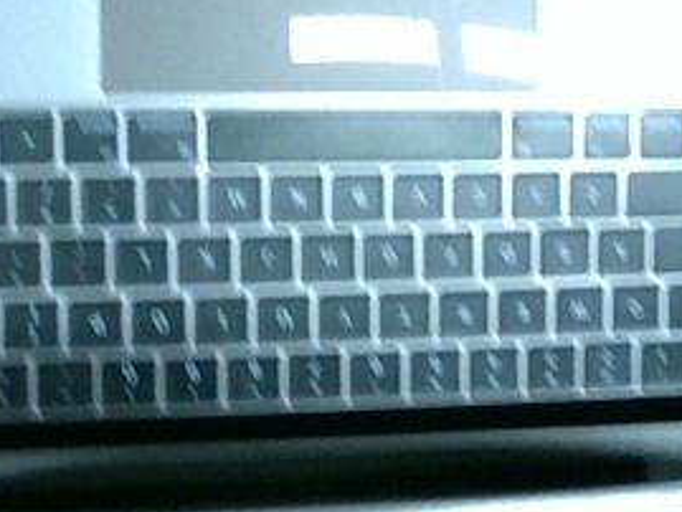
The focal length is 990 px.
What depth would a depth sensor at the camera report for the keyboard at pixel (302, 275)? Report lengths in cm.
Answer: Approximately 30.3cm
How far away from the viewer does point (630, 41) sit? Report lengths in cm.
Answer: Approximately 31.1cm
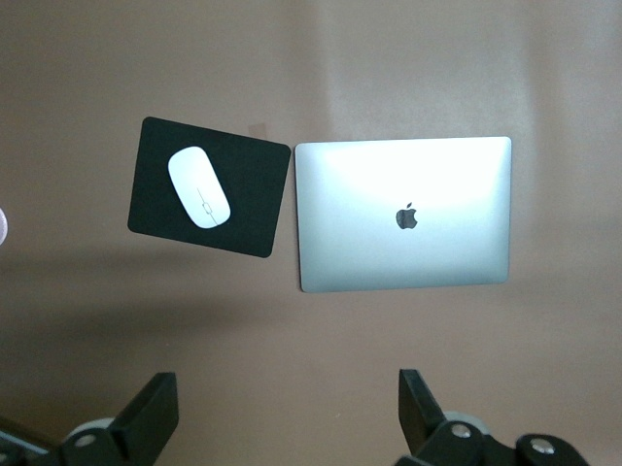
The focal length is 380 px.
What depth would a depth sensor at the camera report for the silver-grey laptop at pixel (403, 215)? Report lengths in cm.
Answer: Approximately 53.4cm
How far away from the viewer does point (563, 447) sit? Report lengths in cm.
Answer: Approximately 9.4cm
